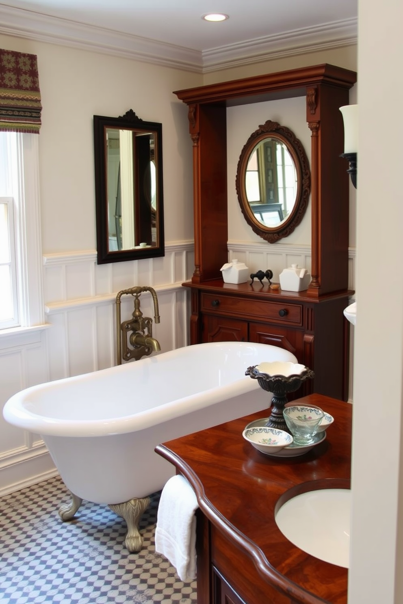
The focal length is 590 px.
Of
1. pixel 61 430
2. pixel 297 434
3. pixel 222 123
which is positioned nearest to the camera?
pixel 297 434

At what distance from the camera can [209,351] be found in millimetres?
3732

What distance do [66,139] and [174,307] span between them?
136 centimetres

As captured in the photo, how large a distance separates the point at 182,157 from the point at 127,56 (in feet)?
2.51

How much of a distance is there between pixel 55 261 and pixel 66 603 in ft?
5.89

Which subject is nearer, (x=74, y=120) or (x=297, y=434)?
(x=297, y=434)

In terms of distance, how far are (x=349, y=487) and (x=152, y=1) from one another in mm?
2546

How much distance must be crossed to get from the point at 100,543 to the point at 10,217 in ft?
5.72

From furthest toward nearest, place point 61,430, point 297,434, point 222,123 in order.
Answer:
point 222,123 → point 61,430 → point 297,434

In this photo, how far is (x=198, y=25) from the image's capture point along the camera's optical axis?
3.41 metres

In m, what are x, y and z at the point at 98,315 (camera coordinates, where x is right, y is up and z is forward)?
(-0.63, -0.08, 3.66)

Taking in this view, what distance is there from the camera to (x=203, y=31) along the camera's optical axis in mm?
3537

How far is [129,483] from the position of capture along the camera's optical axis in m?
2.71

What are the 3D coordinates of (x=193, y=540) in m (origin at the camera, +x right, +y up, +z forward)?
(-0.02, -0.61, 1.51)

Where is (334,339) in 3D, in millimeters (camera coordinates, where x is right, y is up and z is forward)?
(801, -224, 3578)

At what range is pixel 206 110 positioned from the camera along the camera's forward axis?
3945 mm

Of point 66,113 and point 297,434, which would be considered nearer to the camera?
point 297,434

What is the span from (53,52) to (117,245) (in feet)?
3.79

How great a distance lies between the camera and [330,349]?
140 inches

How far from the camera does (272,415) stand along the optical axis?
176 cm

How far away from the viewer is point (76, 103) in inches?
135

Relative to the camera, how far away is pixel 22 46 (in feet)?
10.2

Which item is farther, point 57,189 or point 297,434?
point 57,189
